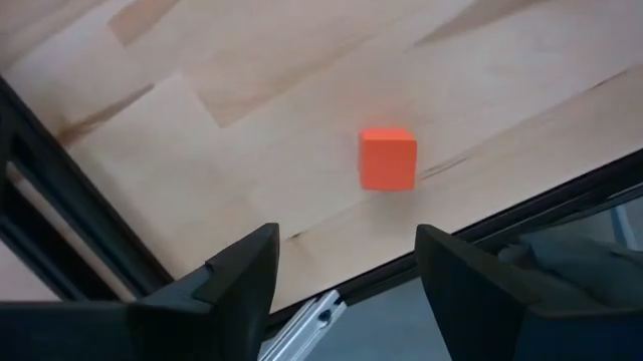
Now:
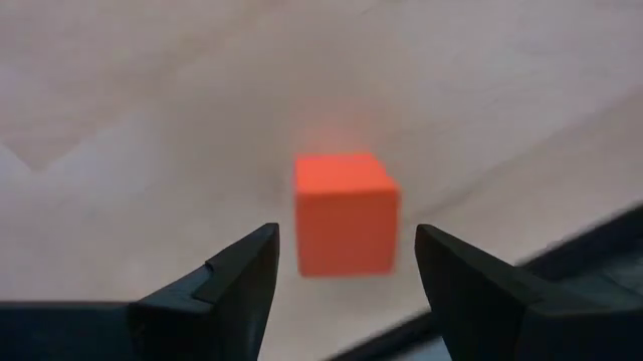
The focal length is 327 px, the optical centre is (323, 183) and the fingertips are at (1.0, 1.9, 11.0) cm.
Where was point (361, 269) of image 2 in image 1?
[398, 187]
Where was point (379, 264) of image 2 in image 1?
[406, 184]
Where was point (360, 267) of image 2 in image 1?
[398, 186]
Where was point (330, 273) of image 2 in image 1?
[381, 188]
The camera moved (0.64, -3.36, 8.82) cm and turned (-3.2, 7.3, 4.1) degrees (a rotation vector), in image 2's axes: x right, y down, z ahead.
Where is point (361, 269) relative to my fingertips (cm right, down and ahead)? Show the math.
Same point in image 1: (398, 187)
Lens distortion: small
Corrected for the turn = (398, 187) rotated by (3.2, -7.3, -4.1) degrees = (355, 165)
Disparity in y = 165 - 269 = -104 px
Pixels from centre = 165 - 183 = -18 px
Depth = (focal length * move down - pixels from centre * move ahead) / disparity = (327 * (-3.36) - (-18) * 8.82) / (-104) = (-1098.72 - (-158.76)) / (-104) = -939.96 / (-104) = 9.0 cm
Right of the camera = (x - centre x) * depth / focal length = (361 - 323) * 9.0 / 327 = 1.0 cm
Down from the camera = (y - centre y) * depth / focal length = (269 - 183) * 9.0 / 327 = 2.4 cm
From the fingertips = (right, down, depth) - fingertips = (1.0, 2.4, 9.0) - (1.0, 1.9, 11.0) = (0.0, 0.5, -2.0) cm
Would the fingertips close on that exact spot? yes
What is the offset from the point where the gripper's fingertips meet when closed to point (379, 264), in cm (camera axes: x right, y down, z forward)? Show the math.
Same point in image 1: (406, 184)
Lens distortion: small
Corrected for the turn = (406, 184) rotated by (3.2, -7.3, -4.1) degrees = (362, 162)
Disparity in y = 162 - 264 = -102 px
Pixels from centre = 162 - 183 = -21 px
Depth = (focal length * move down - pixels from centre * move ahead) / disparity = (327 * (-3.36) - (-21) * 8.82) / (-102) = (-1098.72 - (-185.22)) / (-102) = -913.5 / (-102) = 9.0 cm
Right of the camera = (x - centre x) * depth / focal length = (379 - 323) * 9.0 / 327 = 1.5 cm
Down from the camera = (y - centre y) * depth / focal length = (264 - 183) * 9.0 / 327 = 2.2 cm
From the fingertips = (right, down, depth) - fingertips = (1.5, 2.2, 9.0) - (1.0, 1.9, 11.0) = (0.5, 0.3, -2.0) cm
Would the fingertips close on that exact spot? yes
